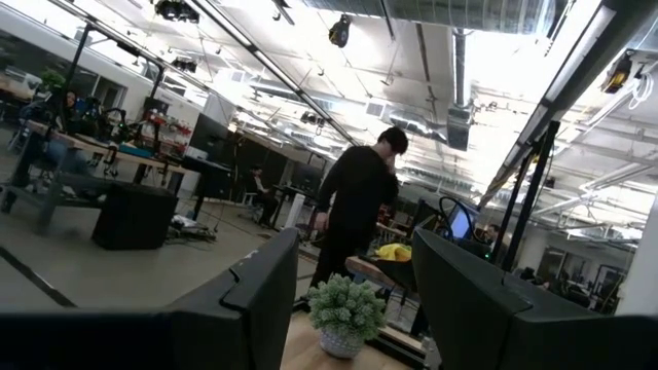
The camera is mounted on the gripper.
farther object (pixel 576,62 | pixel 297,152): pixel 297,152
camera-to-pixel 42,52 distance (feet): 12.6
pixel 348,120 z-depth (feet): 16.8
nearer the camera, pixel 37,257 or pixel 239,75: pixel 37,257
pixel 462,181 depth estimate (feet): 15.4
